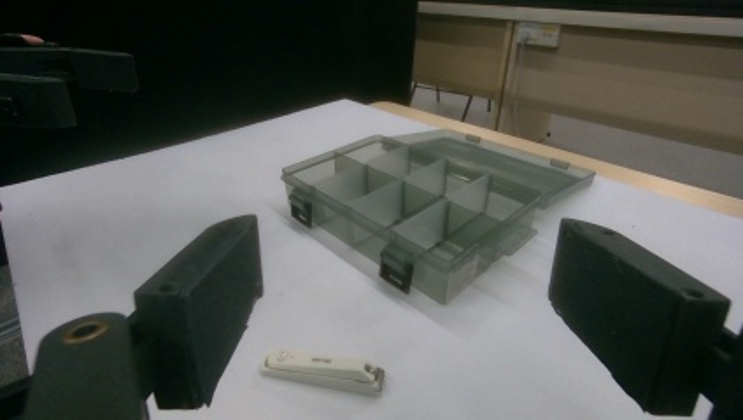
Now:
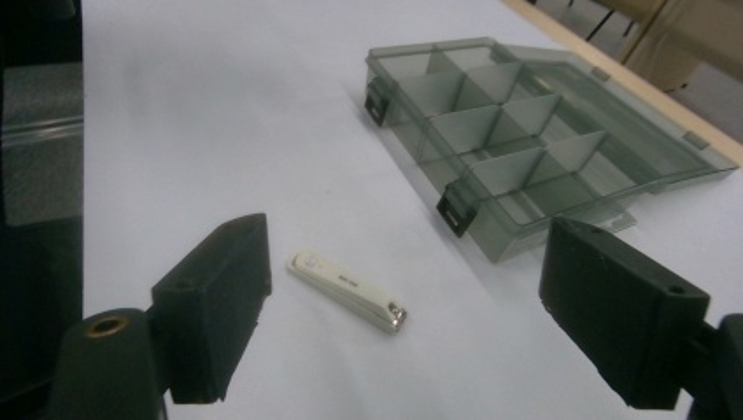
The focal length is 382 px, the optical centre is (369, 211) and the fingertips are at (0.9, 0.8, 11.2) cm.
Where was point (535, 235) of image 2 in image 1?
[466, 267]
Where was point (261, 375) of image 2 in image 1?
out of view
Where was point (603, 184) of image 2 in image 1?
[504, 214]
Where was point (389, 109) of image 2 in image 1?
[314, 210]
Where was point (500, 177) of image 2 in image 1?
[423, 233]
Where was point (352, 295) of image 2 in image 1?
[328, 372]
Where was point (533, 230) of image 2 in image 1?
[462, 262]
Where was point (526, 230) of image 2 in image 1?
[456, 264]
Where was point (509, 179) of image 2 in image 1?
[431, 232]
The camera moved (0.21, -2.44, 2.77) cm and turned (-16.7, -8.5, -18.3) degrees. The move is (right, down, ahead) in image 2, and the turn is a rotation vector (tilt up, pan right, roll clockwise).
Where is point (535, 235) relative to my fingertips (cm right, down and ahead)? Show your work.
In image 1: (466, 267)
Lens distortion: small
With the camera's turn undone = (466, 267) rotated by (16.7, 8.5, 18.3) degrees = (521, 195)
Disparity in y = 195 − 235 = -40 px
Pixels from centre = 195 − 211 = -16 px
Depth = (focal length × move down − pixels from centre × move ahead) ÷ disparity = (382 × (-2.44) − (-16) × 2.77) ÷ (-40) = (-932.08 − (-44.32)) ÷ (-40) = -887.76 ÷ (-40) = 22.2 cm
Right of the camera = (x − centre x) × depth ÷ focal length = (535 − 369) × 22.2 ÷ 382 = 9.6 cm
Down from the camera = (y − centre y) × depth ÷ focal length = (235 − 211) × 22.2 ÷ 382 = 1.4 cm
From the fingertips = (right, down, depth) − fingertips = (9.6, 1.4, 22.2) − (0.9, 0.8, 11.2) = (8.7, 0.6, 11.0) cm
Would closing now pinch that exact spot? no
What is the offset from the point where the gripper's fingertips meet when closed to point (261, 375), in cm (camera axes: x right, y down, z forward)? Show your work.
In image 1: out of view, so can't triangulate
Depth ≈ 17.8 cm
Right of the camera = (x − centre x) × depth ÷ focal length = (261 − 369) × 17.8 ÷ 382 = -5.0 cm
Down from the camera = (y − centre y) × depth ÷ focal length = (375 − 211) × 17.8 ÷ 382 = 7.6 cm
From the fingertips = (right, down, depth) − fingertips = (-5.0, 7.6, 17.8) − (0.9, 0.8, 11.2) = (-5.9, 6.8, 6.6) cm
Would closing now pinch that exact spot? no
